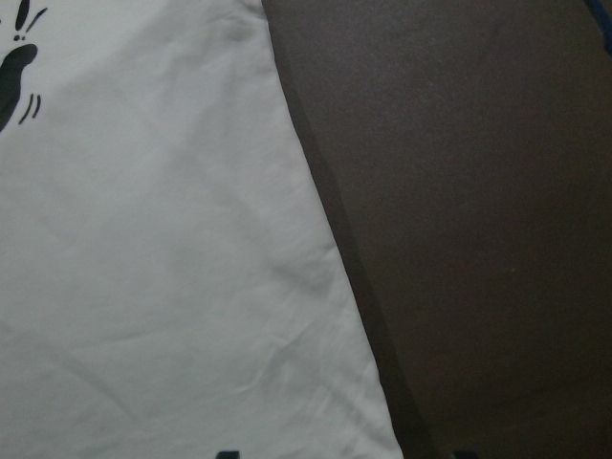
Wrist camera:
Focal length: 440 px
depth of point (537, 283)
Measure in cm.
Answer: 19 centimetres
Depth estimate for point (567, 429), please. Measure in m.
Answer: 0.18 metres
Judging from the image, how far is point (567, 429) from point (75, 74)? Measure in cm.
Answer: 32 centimetres
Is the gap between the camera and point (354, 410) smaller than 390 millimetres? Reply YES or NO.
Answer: YES
